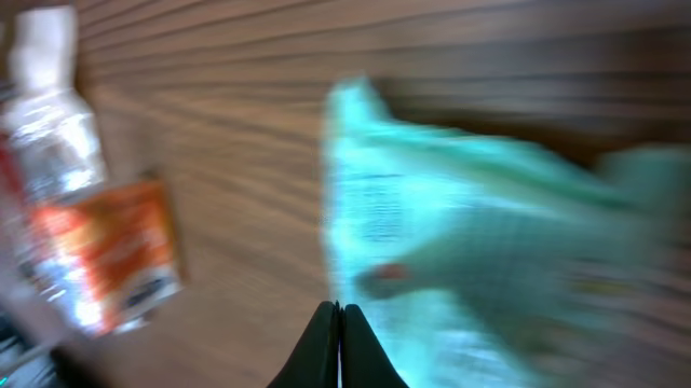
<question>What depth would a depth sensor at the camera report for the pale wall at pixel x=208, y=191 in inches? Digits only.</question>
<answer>No pale wall visible.</answer>
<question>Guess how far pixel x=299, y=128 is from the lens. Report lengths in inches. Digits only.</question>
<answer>5.1</answer>
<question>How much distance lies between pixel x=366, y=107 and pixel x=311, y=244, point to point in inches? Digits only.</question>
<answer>2.5</answer>
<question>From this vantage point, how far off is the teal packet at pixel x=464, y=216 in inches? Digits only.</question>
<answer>4.0</answer>
